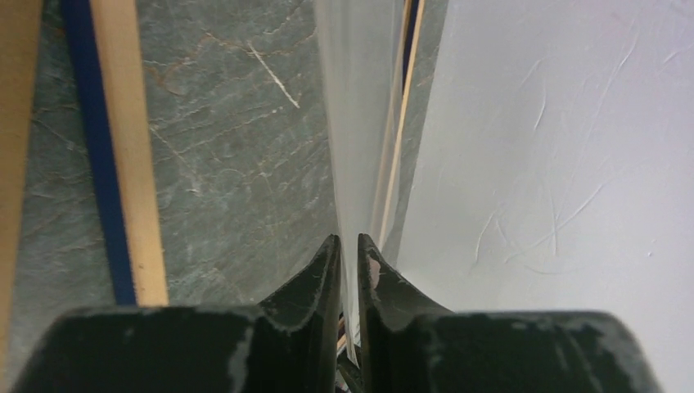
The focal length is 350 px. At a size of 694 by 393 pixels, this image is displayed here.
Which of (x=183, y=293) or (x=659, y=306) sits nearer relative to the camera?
(x=183, y=293)

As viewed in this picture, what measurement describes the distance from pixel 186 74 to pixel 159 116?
0.025m

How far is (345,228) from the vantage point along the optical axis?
42.0 centimetres

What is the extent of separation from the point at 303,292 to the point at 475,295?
651 millimetres

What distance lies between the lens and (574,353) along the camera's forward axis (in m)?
0.031

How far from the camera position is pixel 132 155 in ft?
0.466

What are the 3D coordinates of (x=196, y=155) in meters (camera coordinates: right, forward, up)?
(-0.087, 0.197, 0.023)

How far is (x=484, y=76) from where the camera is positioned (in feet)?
1.797

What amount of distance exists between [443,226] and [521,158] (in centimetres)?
18.1

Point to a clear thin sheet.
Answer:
(360,123)

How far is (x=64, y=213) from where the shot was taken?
14.6 centimetres

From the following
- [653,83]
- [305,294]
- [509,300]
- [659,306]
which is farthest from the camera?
[509,300]

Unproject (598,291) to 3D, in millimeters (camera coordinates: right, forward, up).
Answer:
(395, 562, -150)

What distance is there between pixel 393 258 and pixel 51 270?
1.896 feet

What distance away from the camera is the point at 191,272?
0.220 meters

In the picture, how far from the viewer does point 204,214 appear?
215 mm

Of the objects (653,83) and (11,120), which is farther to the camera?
(653,83)

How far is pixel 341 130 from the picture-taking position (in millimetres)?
345
